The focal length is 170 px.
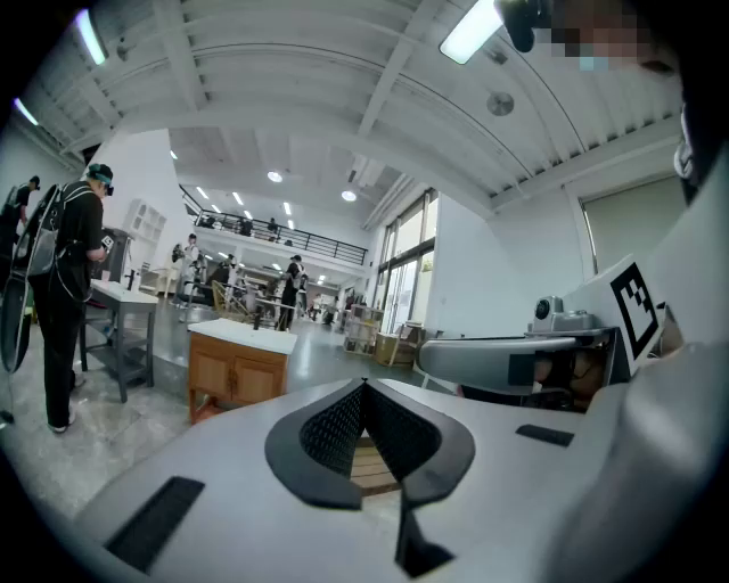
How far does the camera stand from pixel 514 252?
5.289 ft

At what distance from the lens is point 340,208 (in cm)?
649.4

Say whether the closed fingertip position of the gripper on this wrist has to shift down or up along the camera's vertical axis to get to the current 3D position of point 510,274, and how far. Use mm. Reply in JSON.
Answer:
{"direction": "up", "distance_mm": 271}

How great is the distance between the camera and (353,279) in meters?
6.927

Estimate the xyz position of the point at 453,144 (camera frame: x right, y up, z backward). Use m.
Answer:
(0.946, 1.552, -1.318)

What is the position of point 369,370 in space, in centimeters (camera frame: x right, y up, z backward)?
(10.2, -109.9, -232.3)

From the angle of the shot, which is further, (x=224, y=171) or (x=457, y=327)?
(x=224, y=171)

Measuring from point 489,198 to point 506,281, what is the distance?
115.9 centimetres

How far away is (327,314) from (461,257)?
4.944 m

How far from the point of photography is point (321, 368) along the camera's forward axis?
212.6 cm

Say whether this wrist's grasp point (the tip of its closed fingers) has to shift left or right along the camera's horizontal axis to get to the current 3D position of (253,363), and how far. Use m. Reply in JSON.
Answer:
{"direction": "left", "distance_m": 0.597}

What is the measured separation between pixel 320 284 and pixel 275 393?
617.3 centimetres

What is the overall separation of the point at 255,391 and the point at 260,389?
0.094 feet

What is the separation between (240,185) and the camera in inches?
207.06

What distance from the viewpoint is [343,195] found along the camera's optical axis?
18.860 feet

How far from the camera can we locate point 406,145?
145.8 centimetres

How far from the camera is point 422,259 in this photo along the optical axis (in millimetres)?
4056

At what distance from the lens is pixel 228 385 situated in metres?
0.748

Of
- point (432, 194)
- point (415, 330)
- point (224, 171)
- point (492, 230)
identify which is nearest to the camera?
point (492, 230)

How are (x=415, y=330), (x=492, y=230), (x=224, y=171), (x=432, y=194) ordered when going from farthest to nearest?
1. (x=224, y=171)
2. (x=432, y=194)
3. (x=415, y=330)
4. (x=492, y=230)

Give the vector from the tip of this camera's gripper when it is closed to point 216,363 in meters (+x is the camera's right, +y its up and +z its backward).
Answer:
(-0.808, -0.334, -0.631)

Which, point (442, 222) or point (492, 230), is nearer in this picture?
point (492, 230)

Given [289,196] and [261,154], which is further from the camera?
[289,196]

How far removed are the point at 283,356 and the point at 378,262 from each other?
5.903m

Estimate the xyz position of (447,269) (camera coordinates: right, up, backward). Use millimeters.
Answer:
(1433, 413, -2725)

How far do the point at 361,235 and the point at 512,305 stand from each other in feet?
20.986

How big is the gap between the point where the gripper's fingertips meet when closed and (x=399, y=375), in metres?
2.527
